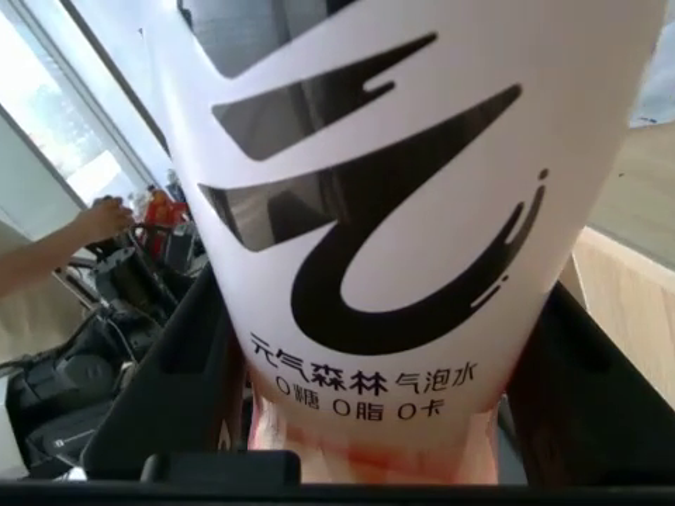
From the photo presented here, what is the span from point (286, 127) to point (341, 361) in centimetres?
3.8

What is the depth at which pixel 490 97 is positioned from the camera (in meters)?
0.050

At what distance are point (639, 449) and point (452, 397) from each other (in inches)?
1.08

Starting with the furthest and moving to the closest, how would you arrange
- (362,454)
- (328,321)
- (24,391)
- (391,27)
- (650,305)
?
(24,391) > (650,305) > (362,454) > (328,321) > (391,27)

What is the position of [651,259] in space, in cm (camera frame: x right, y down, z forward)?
(18.7, 0.4, 27.7)

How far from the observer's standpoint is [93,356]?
20.44 inches

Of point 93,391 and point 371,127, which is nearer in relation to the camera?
point 371,127

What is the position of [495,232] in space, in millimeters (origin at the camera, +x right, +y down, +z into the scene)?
(21, -3, 61)

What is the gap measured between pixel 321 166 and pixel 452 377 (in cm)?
4.3

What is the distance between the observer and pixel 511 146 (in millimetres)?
54

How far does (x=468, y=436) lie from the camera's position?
91 mm

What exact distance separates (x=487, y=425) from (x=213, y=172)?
7.3cm

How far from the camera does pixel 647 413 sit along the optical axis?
73 mm

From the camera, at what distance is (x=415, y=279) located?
6.3 cm

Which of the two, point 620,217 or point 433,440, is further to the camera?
point 620,217

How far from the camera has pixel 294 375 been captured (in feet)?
0.261

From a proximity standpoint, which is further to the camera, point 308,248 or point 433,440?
point 433,440

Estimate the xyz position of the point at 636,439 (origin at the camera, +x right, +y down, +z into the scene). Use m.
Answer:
(0.044, 0.028, 0.069)

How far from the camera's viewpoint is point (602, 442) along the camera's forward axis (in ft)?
0.225

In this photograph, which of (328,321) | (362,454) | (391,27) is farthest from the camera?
(362,454)

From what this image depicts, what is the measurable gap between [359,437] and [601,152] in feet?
0.200

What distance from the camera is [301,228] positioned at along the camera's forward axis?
0.198ft

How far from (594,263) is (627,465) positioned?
32.4 cm
